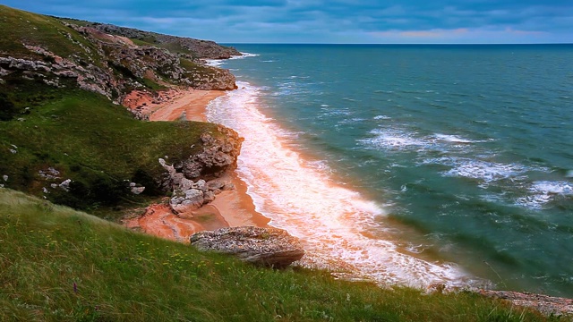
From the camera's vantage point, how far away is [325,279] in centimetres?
1559

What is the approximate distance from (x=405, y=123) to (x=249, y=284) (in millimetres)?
50944

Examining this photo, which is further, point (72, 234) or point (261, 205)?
point (261, 205)

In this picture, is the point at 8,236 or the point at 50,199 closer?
the point at 8,236

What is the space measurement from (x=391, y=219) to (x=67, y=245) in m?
22.2

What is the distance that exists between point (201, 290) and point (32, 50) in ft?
161

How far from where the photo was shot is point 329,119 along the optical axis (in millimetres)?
61375

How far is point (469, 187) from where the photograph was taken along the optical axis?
32.3 meters

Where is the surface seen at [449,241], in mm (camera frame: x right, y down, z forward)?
(10603, 5258, 24422)

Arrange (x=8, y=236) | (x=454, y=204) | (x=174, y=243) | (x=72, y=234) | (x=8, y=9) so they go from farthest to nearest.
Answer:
(x=8, y=9), (x=454, y=204), (x=174, y=243), (x=72, y=234), (x=8, y=236)

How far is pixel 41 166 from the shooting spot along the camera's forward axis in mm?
26641

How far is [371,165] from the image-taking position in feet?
127

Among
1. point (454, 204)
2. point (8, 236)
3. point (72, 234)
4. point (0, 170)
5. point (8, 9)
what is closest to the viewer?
point (8, 236)

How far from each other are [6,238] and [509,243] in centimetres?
2586

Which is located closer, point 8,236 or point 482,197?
point 8,236

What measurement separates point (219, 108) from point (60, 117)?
3780cm

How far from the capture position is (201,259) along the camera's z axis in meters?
13.1

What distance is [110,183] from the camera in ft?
92.4

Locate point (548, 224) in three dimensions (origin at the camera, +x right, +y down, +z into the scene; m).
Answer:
(17.95, 4.33, 25.80)

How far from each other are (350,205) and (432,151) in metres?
17.3

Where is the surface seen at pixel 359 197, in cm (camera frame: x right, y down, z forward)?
(612, 304, 3155)

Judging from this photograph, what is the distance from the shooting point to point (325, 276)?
54.7 feet

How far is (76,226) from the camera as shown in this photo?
512 inches
